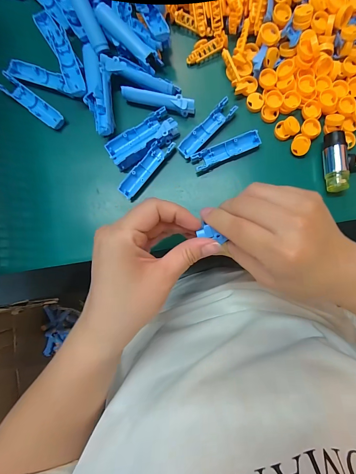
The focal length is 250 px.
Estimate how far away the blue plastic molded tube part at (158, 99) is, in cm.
27.2
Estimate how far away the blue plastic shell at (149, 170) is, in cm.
27.3
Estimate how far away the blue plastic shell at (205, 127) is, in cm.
27.6
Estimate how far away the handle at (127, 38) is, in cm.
26.2
